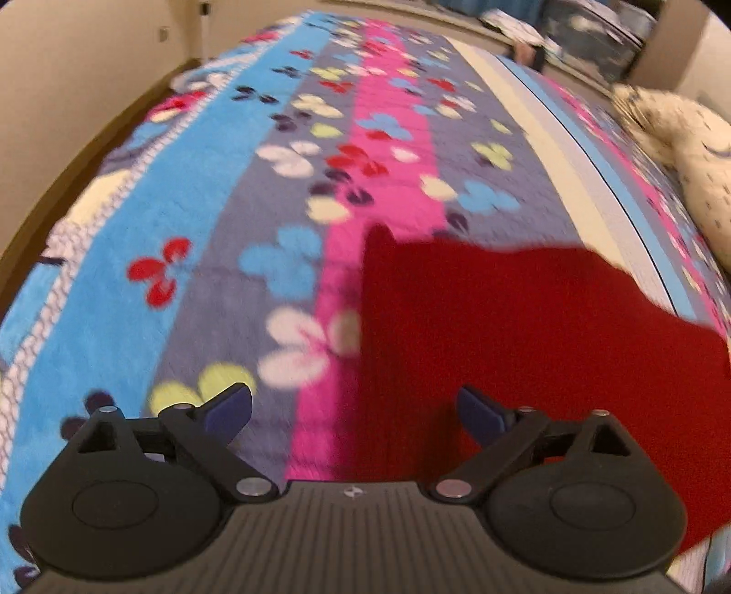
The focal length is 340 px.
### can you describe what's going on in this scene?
a piece of red fabric is spread out on a striped cloth covered in flowers, with blue, grey, pink and cream bands. a black gripper reaches in from the bottom of the view. some pale cloth with dark spots is at the right edge, and the background is blurry.

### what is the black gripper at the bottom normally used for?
it's used for grabbing and holding things.

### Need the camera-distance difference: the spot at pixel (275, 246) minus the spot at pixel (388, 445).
9.5cm.

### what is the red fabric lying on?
a colorful floral striped cloth

